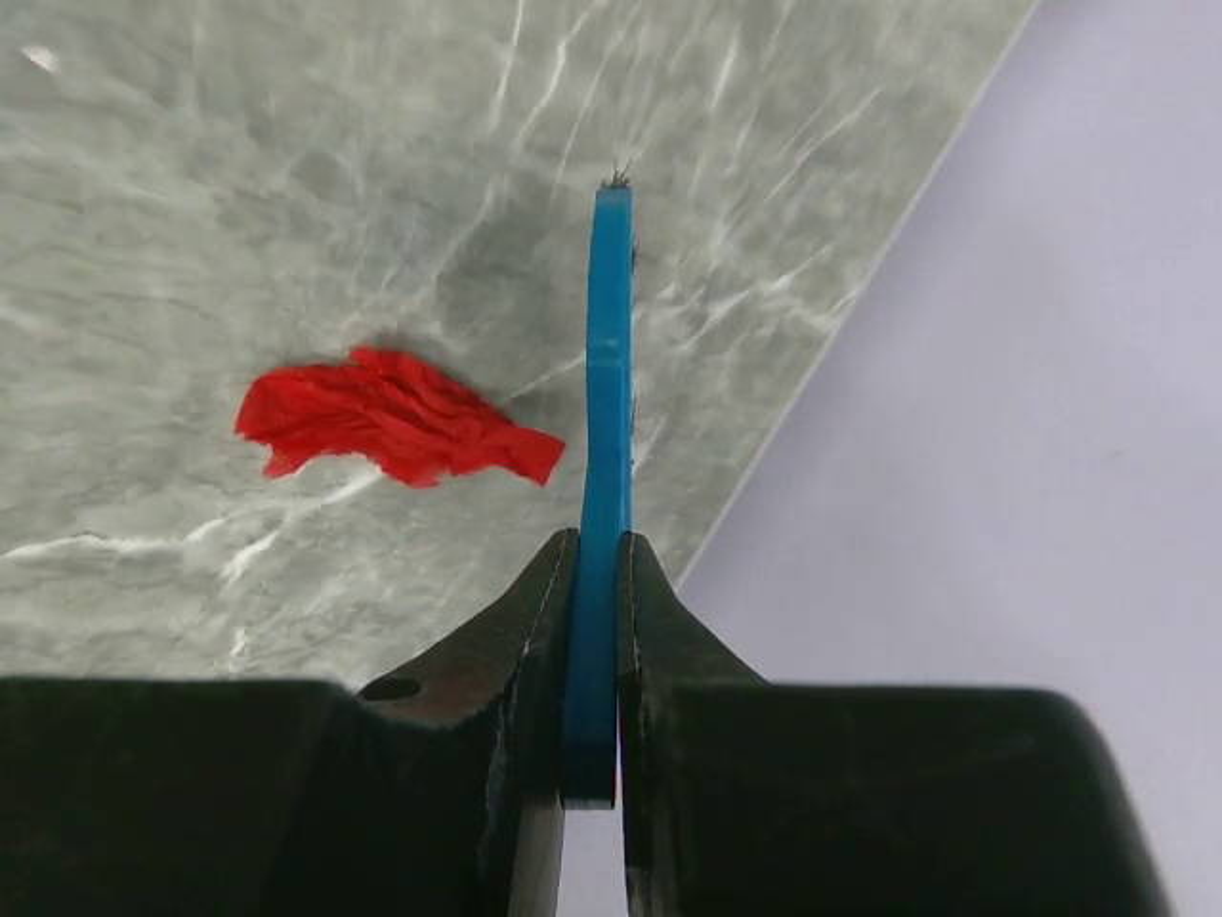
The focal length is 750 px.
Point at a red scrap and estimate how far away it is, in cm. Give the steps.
Position in the image: (384, 405)
Edge pixels: (240, 407), (522, 426)
Size in pixels = √((522 − 240)² + (426 − 407)²) = 283 px
Physical size ≈ 8.8 cm
Distance = focal length × physical size ÷ size in pixels = 750 × 8.8 ÷ 283 = 23.3 cm
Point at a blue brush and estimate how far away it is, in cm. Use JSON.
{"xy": [592, 721], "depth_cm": 3.9}
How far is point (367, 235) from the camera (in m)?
0.209
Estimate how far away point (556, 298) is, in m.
0.248
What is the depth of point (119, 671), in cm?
22.9
